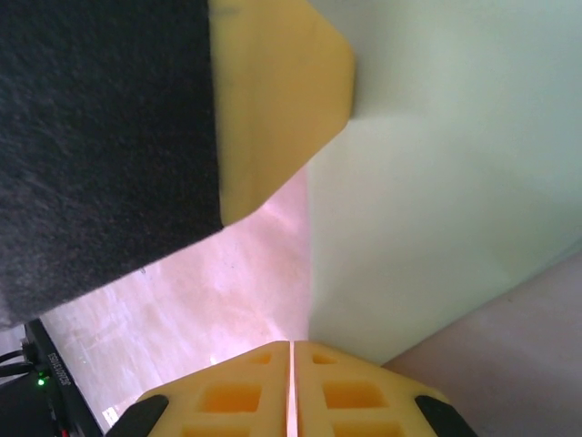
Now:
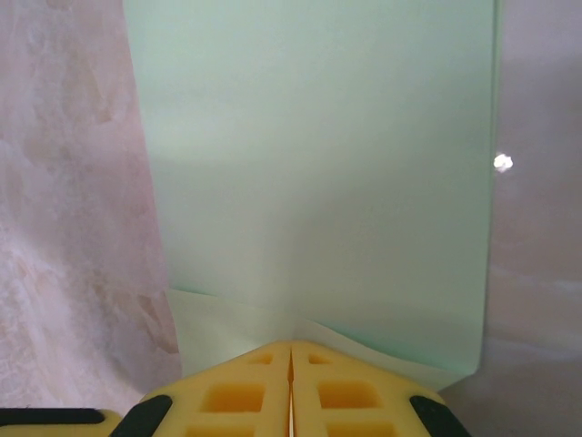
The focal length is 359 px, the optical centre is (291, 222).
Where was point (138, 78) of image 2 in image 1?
out of view
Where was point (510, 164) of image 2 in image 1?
out of view
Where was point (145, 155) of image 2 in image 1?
out of view
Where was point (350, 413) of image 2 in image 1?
on the gripper
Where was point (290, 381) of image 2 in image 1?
on the gripper
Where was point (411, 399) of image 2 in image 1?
on the gripper
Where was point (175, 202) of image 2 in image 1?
out of view
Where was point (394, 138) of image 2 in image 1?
out of view
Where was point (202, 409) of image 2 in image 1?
on the gripper
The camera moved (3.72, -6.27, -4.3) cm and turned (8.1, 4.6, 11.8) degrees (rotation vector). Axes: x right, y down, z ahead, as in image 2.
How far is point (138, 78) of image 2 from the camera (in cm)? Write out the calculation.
Match in image 1: out of view, so can't triangulate
Estimated depth ≈ 10.8 cm
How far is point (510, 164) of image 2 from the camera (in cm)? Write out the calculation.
Match in image 1: out of view, so can't triangulate
Estimated depth ≈ 5.8 cm
